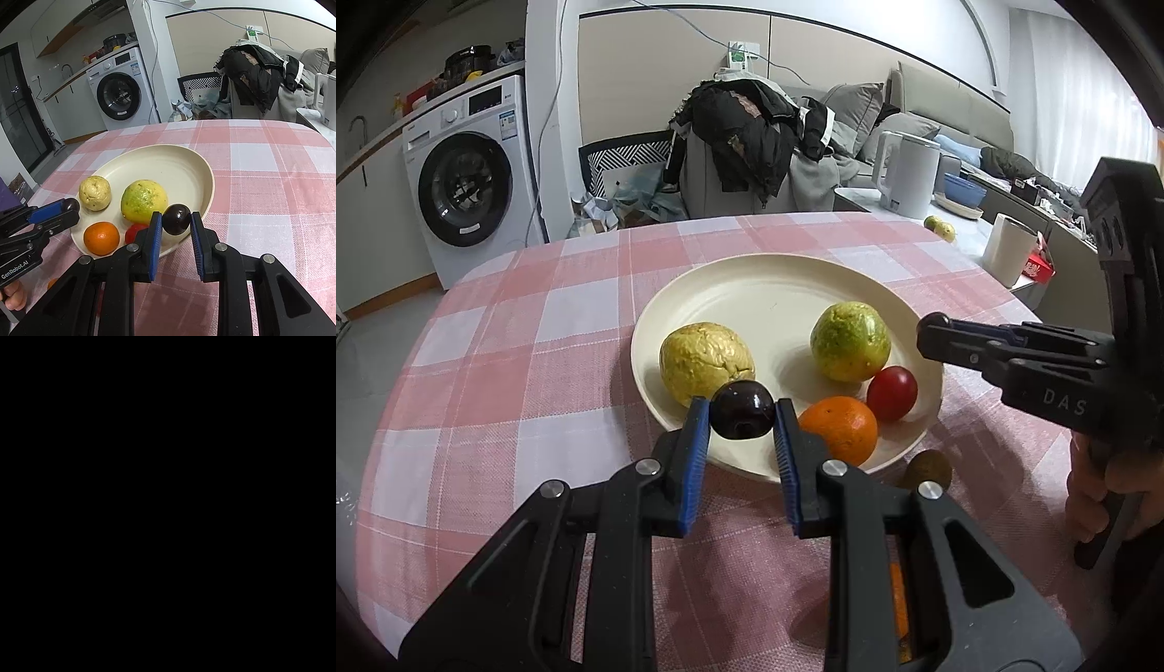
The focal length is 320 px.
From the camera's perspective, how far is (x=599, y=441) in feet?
0.610

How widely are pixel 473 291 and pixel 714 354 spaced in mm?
386

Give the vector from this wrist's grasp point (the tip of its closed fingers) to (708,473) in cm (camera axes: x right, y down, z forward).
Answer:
(-2.0, 5.5, 4.6)

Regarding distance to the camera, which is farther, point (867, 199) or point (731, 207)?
point (731, 207)

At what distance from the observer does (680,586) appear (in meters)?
0.121

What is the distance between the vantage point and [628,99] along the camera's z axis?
1.432 meters

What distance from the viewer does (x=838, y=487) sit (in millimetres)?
69

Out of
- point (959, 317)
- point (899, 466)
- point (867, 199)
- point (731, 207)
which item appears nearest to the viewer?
point (899, 466)

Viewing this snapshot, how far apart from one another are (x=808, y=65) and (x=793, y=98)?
49.1 cm

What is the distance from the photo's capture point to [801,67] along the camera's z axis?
151.1cm

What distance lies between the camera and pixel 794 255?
319 millimetres

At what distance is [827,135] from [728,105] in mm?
514

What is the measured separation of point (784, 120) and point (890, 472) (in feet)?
4.636

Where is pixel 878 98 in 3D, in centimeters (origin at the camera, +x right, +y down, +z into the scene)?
(76.6, -127.1, 132.7)

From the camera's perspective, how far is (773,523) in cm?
15.3

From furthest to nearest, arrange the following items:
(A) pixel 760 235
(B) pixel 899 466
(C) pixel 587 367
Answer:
1. (A) pixel 760 235
2. (C) pixel 587 367
3. (B) pixel 899 466

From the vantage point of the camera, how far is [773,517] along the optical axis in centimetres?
15.5

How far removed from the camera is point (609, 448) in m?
0.183

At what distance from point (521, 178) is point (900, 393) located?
5.281ft

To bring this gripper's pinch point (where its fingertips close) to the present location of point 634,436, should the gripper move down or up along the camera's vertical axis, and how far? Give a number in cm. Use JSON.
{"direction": "down", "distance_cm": 3.9}

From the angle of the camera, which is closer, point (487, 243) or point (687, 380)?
point (687, 380)

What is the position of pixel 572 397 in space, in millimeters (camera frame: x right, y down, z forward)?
(-128, 55, 211)

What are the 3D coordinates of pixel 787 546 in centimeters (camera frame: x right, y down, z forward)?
(2.5, 12.1, 14.1)

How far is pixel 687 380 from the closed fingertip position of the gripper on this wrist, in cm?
5.7

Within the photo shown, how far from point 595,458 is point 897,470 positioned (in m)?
0.196

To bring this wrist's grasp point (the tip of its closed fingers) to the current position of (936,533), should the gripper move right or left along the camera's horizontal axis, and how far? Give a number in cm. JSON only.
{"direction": "right", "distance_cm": 4.2}

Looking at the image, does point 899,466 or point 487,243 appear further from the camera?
point 487,243
